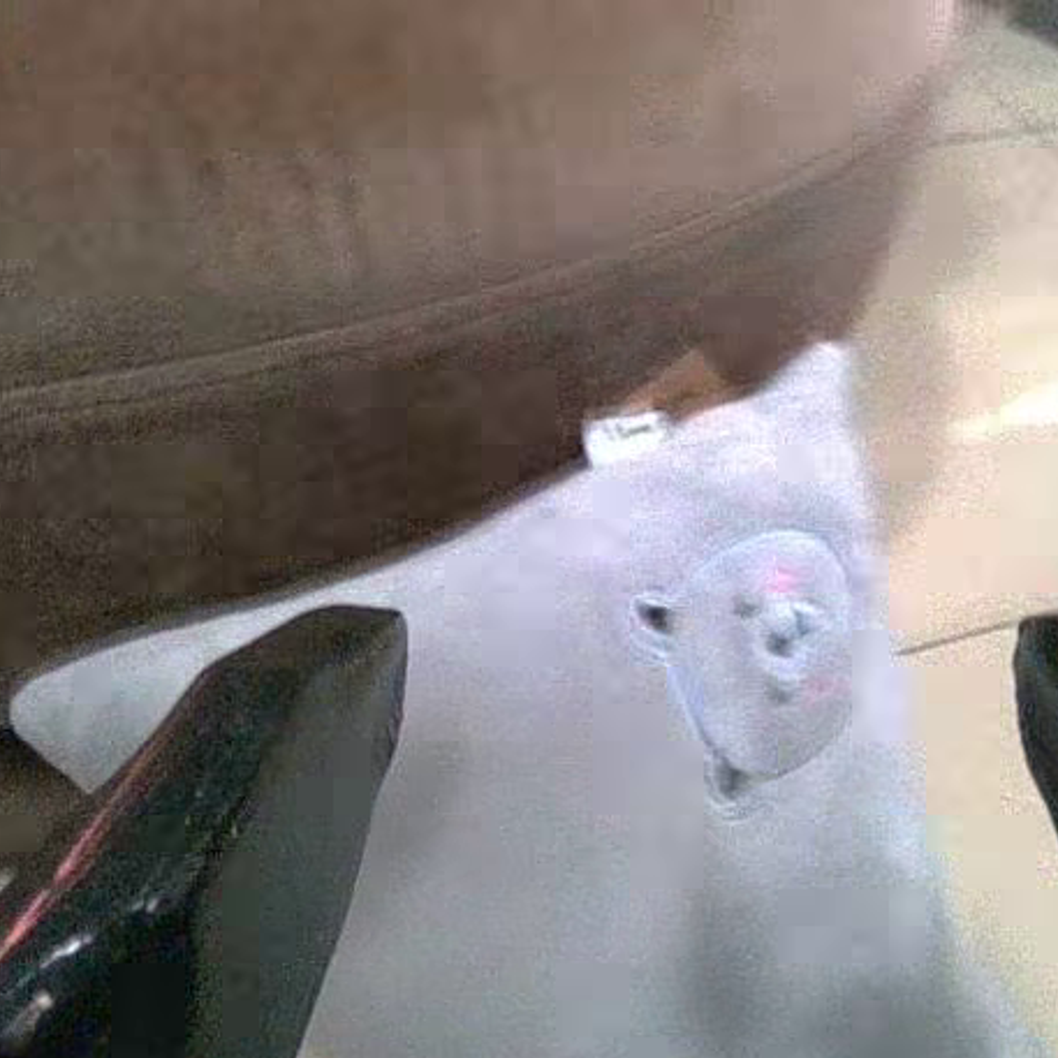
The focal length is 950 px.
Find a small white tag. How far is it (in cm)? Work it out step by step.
Position in the image: (612, 438)
Opposite edges: (583, 445), (668, 431)
Size in pixels = √((668 − 583)² + (445 − 431)²) = 86 px
Physical size ≈ 2.7 cm
Distance from the camera = focal length × physical size ÷ size in pixels = 950 × 2.7 ÷ 86 = 29.8 cm
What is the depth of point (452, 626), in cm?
25.8
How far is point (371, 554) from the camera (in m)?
0.305
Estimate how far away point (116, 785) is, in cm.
6.6
